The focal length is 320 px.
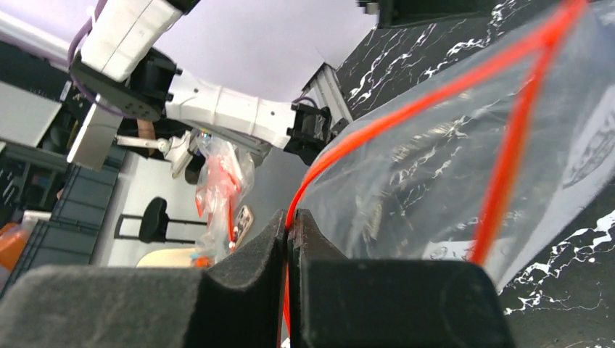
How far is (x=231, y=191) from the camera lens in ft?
3.11

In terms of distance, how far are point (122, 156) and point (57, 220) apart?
70.3 cm

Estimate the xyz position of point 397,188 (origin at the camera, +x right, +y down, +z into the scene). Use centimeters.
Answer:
(13.7, 1.7, 47.9)

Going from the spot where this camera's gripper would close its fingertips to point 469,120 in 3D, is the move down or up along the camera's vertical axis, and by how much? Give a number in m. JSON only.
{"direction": "up", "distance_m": 0.094}

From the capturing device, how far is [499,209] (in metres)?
0.36

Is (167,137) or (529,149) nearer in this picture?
(529,149)

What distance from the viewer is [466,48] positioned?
1.573 feet

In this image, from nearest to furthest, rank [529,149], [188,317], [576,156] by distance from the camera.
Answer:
[188,317], [576,156], [529,149]

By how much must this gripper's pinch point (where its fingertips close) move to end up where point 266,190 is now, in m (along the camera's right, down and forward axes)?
(-0.101, 0.017, 0.682)

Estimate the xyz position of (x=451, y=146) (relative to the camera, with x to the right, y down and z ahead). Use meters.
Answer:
(0.201, -0.042, 0.438)

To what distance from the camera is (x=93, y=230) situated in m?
2.54

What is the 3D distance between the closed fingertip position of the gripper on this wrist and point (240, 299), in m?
0.10

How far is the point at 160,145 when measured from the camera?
1447mm

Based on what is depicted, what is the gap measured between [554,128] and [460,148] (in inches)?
4.13

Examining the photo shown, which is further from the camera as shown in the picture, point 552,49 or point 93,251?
point 93,251

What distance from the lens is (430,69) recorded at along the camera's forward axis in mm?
523

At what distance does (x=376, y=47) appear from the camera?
0.67 meters

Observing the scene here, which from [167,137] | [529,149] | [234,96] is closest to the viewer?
[529,149]

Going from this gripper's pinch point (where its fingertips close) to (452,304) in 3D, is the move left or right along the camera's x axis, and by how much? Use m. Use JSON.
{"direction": "right", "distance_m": 0.023}

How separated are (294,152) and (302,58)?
0.36 meters

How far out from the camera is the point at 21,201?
2.39 metres

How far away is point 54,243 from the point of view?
2411mm

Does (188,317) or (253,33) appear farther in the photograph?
(253,33)

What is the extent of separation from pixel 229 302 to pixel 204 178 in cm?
107.7

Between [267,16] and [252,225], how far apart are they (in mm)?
502

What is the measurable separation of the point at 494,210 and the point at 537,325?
0.12 metres

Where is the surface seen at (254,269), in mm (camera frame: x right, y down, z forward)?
(-13, 22, 75)
